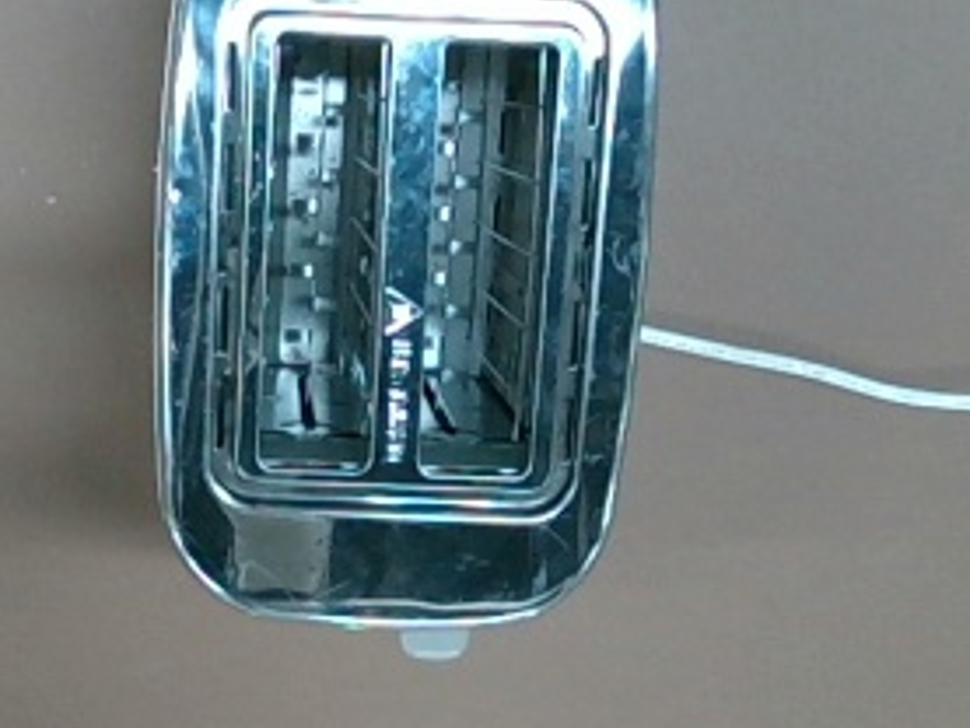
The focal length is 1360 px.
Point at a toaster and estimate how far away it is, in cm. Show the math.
Pixel: (407, 281)
Opposite edges: (160, 228), (646, 251)
Size in the image = √((646 − 160)² + (251 − 228)²) = 487 px
Real size ≈ 15.4 cm
Distance = focal length × real size / size in the image = 1360 × 15.4 / 487 = 43.0 cm
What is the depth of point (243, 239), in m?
0.425
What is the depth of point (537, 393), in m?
0.444
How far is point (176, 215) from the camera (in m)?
0.425
